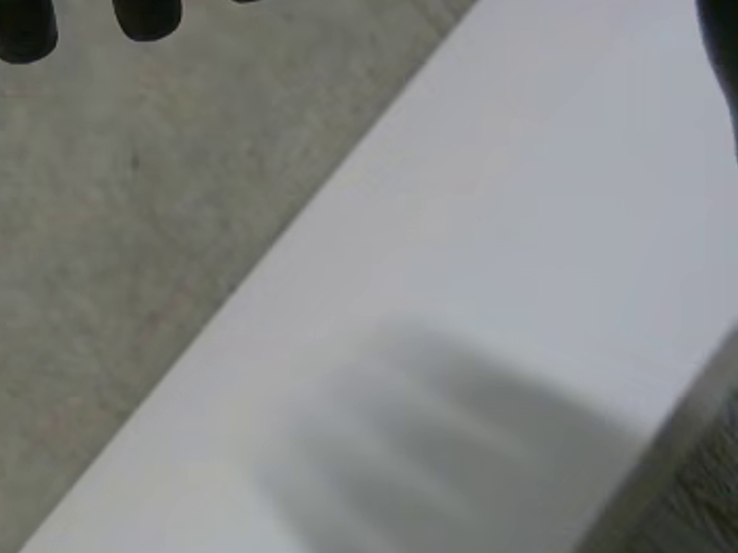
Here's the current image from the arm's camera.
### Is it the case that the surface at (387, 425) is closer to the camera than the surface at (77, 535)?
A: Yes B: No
A

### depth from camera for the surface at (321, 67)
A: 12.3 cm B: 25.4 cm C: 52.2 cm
C

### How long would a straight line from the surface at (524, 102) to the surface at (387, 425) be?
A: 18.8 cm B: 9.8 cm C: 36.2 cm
A

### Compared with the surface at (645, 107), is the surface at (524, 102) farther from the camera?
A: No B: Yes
B

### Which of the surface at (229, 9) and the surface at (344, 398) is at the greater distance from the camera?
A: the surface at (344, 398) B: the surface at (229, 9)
B

